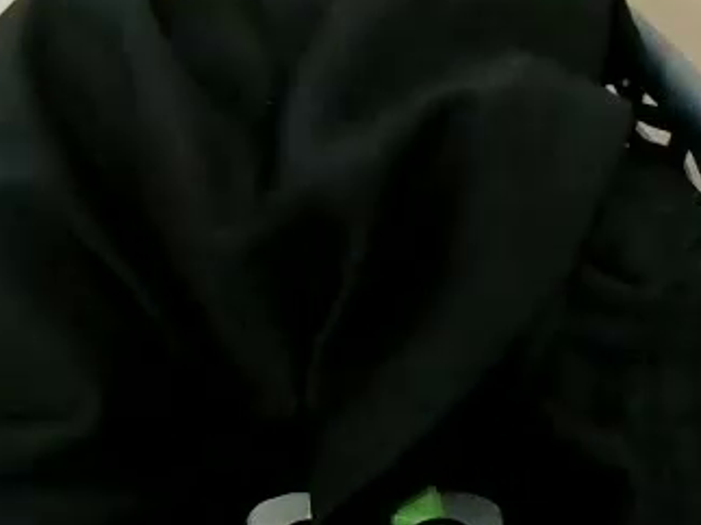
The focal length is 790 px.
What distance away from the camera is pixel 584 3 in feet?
0.451

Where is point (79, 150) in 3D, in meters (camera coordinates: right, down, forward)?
(-0.047, -0.019, 0.129)

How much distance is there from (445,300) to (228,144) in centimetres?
4.4

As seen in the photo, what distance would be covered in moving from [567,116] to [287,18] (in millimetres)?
57

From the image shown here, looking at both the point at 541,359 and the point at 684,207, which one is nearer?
the point at 541,359

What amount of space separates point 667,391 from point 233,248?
0.237 feet

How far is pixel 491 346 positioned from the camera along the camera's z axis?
10.8 cm

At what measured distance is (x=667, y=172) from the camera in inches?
6.03

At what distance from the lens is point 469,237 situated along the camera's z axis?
111 millimetres

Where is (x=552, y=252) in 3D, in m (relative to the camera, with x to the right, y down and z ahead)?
(0.029, -0.001, 0.110)

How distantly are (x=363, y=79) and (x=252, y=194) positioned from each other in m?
0.026

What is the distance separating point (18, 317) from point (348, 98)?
0.065 meters

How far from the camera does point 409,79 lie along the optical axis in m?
0.127

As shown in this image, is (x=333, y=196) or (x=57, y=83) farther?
(x=57, y=83)

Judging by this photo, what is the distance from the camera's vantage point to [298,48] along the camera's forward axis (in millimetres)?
137

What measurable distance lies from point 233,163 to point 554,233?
5.2 cm

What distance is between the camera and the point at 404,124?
0.115 m

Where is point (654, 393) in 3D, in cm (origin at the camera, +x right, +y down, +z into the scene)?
(4.8, 2.2, 11.8)

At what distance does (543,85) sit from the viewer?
118mm

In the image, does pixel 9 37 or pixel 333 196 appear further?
pixel 9 37

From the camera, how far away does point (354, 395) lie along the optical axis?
0.112 meters
